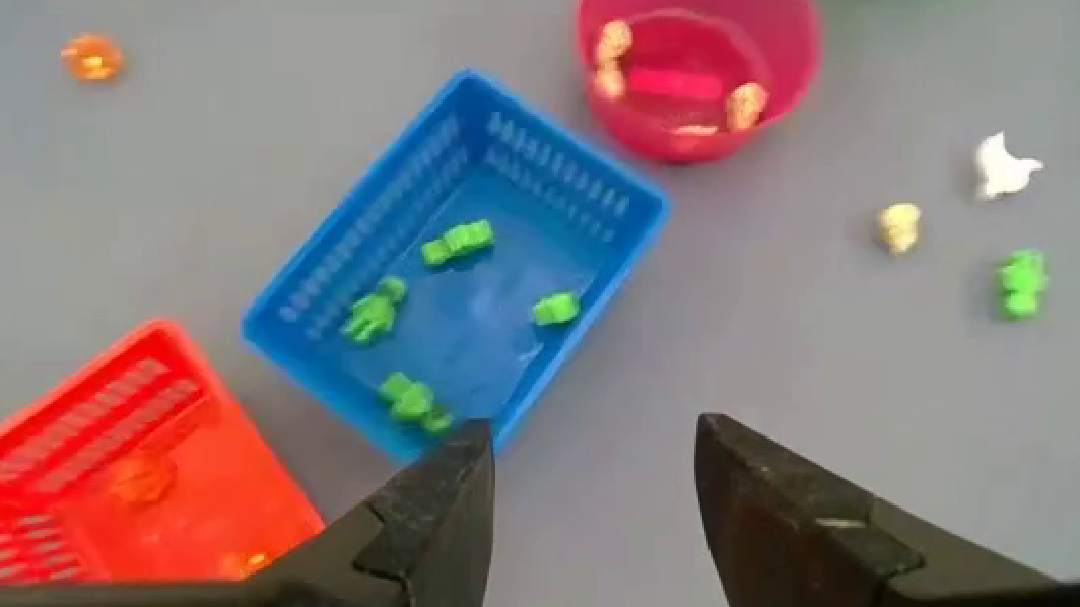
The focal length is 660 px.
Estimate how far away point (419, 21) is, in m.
0.36
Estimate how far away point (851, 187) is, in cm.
34.4
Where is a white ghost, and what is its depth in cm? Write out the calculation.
Position in the image: (1003, 171)
Edges: (977, 154), (1022, 189)
Size in pixels = sqrt((1022 - 977)^2 + (189 - 154)^2) = 57 px
Physical size: about 2.8 cm
Depth = focal length * physical size / size in pixels = 660 * 2.8 / 57 = 32.4 cm
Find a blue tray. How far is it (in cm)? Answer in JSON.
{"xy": [480, 163], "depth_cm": 33.3}
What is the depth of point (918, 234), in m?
0.34
